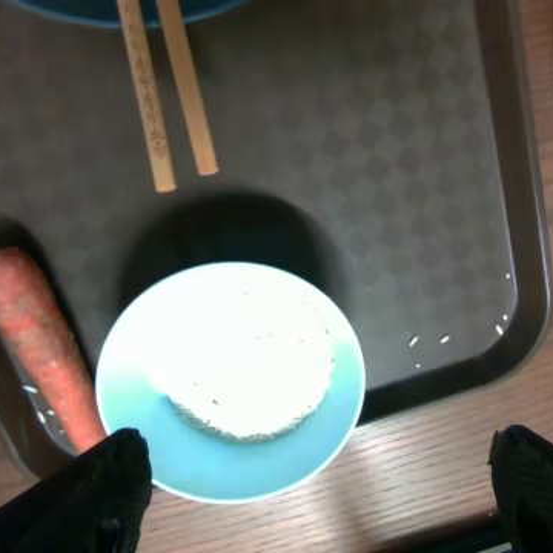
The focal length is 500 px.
* **fingertip move to the bowl at (212, 469):** 5.1 centimeters left / 12.3 centimeters down / 11.0 centimeters forward
* **jaw tip to the brown tray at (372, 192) distance:** 18.2 centimeters
